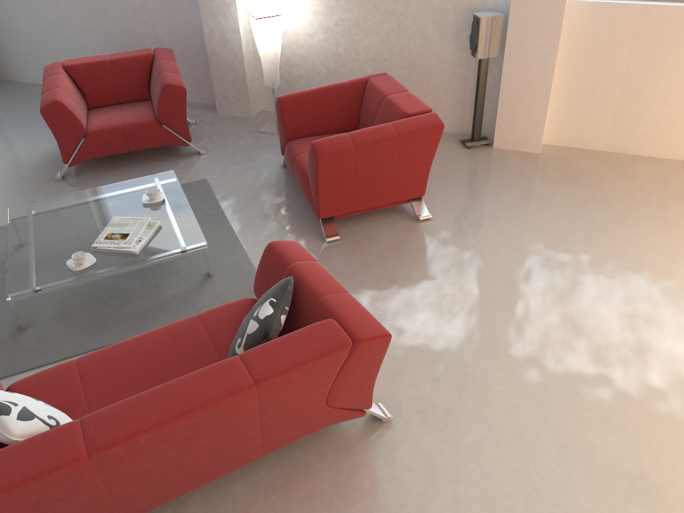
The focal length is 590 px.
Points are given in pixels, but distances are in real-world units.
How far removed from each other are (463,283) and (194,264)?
178cm

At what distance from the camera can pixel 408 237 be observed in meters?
4.16

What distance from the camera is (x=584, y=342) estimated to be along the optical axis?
3.28 meters

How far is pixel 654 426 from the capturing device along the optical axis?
2817mm

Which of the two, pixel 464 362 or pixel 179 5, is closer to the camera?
pixel 464 362

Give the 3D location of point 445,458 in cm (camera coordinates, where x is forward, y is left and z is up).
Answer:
(272, -48, -93)

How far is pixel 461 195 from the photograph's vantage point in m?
4.59

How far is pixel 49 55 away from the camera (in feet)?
22.1

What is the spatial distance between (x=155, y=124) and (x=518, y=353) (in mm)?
3539

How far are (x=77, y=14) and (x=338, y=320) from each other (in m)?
5.50

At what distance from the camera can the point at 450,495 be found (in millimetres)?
2570

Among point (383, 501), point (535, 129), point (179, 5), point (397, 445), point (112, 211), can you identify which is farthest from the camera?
point (179, 5)

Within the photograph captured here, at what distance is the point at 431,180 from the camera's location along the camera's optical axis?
4.80 metres

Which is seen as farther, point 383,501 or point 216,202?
point 216,202

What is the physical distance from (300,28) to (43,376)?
12.9 ft

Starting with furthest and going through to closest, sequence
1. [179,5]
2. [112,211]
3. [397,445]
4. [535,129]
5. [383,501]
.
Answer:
1. [179,5]
2. [535,129]
3. [112,211]
4. [397,445]
5. [383,501]

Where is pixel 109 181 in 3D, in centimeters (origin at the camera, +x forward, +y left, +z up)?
(501, 197, 64)

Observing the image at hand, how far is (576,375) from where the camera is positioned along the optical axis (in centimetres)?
309

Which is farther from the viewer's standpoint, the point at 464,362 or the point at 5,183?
the point at 5,183

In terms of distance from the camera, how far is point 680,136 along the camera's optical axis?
4811 mm

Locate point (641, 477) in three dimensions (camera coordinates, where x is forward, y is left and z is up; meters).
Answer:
(2.61, -1.32, -0.97)

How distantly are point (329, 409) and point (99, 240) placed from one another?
1998 mm

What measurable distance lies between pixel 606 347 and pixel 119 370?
8.27 ft
